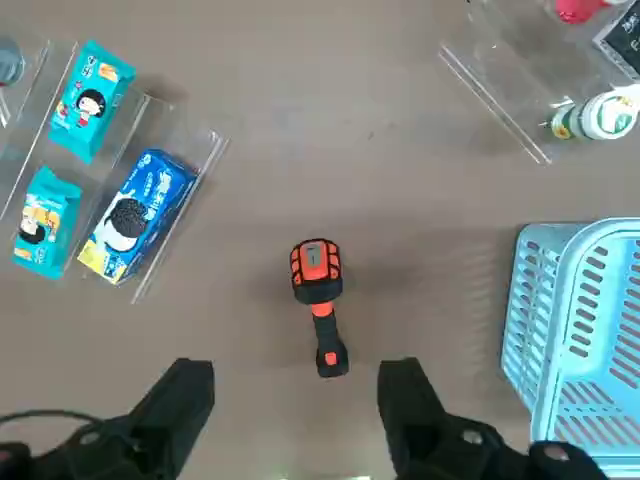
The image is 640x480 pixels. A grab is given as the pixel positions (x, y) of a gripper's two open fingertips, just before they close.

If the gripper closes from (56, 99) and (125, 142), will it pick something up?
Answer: Yes

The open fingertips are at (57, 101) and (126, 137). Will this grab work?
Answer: Yes

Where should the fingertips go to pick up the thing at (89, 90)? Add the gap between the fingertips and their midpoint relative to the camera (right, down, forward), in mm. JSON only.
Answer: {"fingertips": [[67, 78], [131, 127]], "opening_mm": 87, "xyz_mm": [-261, -165, 449]}

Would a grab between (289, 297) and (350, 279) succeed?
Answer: Yes

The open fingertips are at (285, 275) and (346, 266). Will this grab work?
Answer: Yes

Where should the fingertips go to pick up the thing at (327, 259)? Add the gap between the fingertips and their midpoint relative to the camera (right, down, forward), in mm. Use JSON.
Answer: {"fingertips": [[284, 276], [348, 266]], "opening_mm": 90, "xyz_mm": [-10, 38, 538]}

